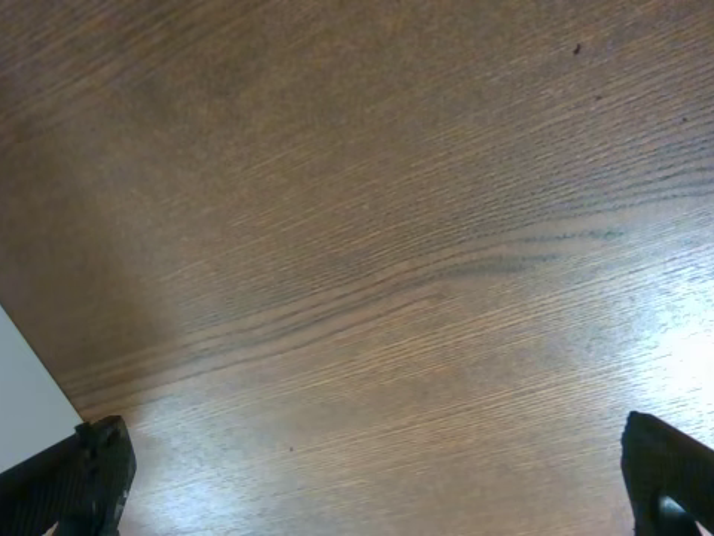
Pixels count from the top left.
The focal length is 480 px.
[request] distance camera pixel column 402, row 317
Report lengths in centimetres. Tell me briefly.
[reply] Estimated at 27.3 cm.
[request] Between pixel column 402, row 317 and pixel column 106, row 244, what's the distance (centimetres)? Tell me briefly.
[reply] I get 17.9 cm.
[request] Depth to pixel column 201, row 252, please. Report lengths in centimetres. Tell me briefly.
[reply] 27.9 cm.
